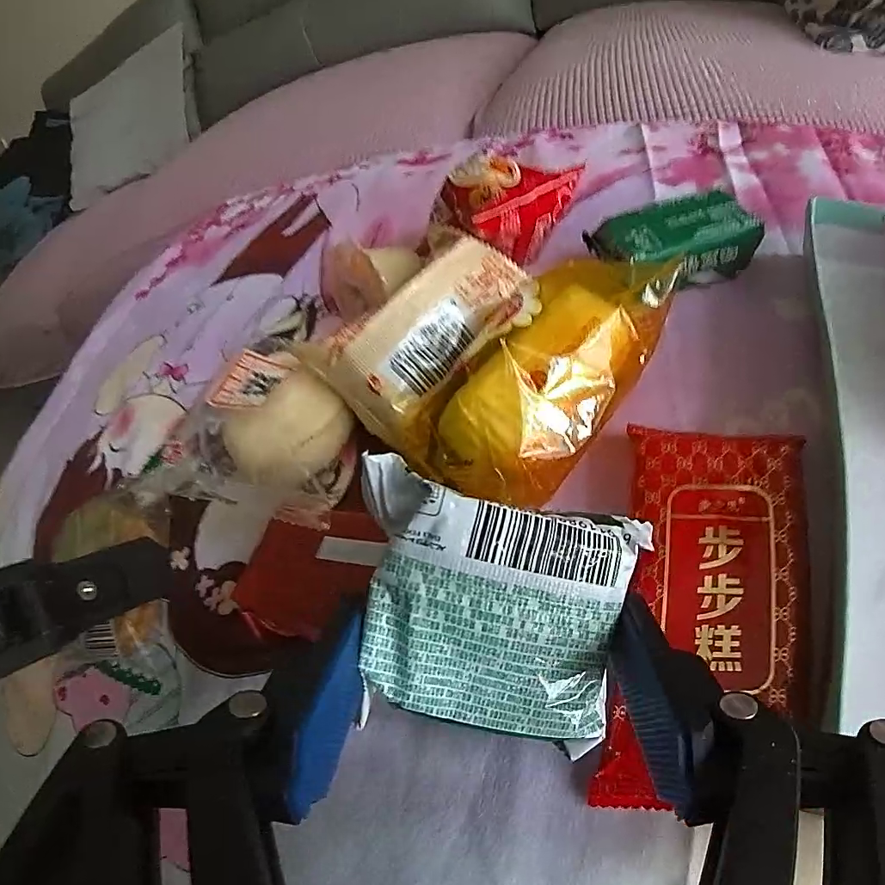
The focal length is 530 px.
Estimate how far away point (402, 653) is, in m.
0.105
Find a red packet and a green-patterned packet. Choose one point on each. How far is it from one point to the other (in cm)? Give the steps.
Red packet: at (502, 200), depth ≈ 20.3 cm
Green-patterned packet: at (493, 608), depth ≈ 10.5 cm
Difference in the image plane ≈ 14.0 cm
Depth difference = 20.3 − 10.5 = 9.8 cm
Total distance = √(difference in the image plane² + depth difference²) = √(14.0² + 9.8²) = 17.1 cm
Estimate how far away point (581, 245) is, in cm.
23.8
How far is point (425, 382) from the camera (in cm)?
17.8
